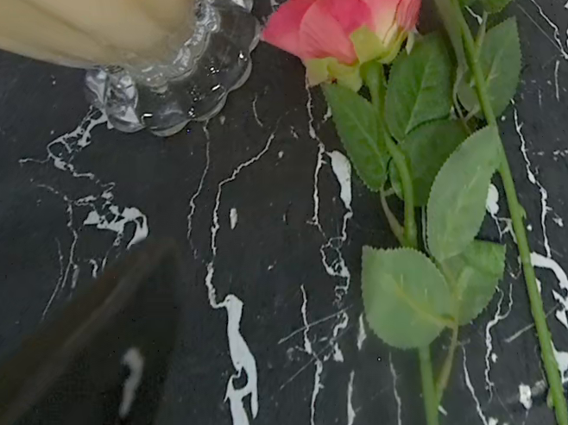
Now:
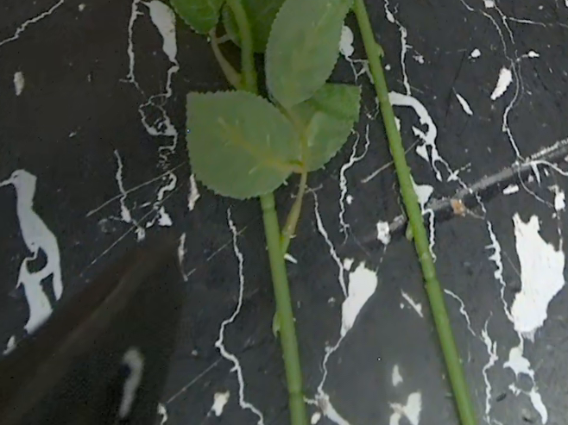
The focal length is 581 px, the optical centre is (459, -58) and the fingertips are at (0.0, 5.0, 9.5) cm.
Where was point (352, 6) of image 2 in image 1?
[498, 167]
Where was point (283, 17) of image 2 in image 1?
[441, 180]
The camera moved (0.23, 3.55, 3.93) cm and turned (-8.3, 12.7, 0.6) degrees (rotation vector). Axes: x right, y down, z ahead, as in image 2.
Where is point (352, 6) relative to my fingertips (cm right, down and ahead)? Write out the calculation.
Match in image 1: (498, 167)
Lens distortion: small, but non-square pixels can throw off triangulation
Estimated depth ≈ 26.0 cm
Right of the camera ≈ -4.8 cm
Down from the camera ≈ 2.7 cm
From the fingertips = (right, down, depth) − fingertips = (-4.8, 2.7, 26.0) − (0.0, 5.0, 9.5) = (-4.8, -2.3, 16.5) cm
Would closing now pinch that exact spot? no
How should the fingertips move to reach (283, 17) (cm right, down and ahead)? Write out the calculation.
Match in image 1: (441, 180)
Lens distortion: small, but non-square pixels can throw off triangulation
Estimated depth ≈ 23.0 cm
Right of the camera ≈ -7.0 cm
Down from the camera ≈ 2.8 cm
From the fingertips = (right, down, depth) − fingertips = (-7.0, 2.8, 23.0) − (0.0, 5.0, 9.5) = (-7.0, -2.2, 13.5) cm
Would closing now pinch that exact spot? no
